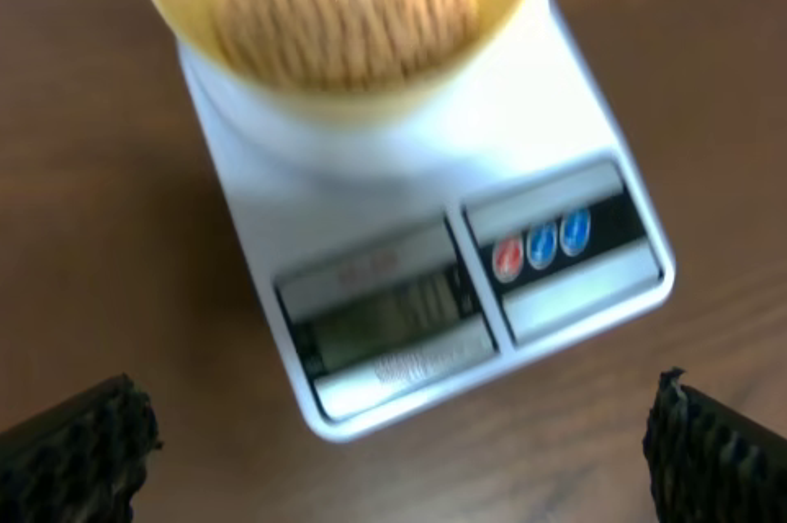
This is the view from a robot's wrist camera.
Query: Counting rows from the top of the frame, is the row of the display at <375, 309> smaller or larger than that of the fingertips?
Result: Smaller.
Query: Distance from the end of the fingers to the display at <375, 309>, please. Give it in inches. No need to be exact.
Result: 4 in.
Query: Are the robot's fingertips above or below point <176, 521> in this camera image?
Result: Above.
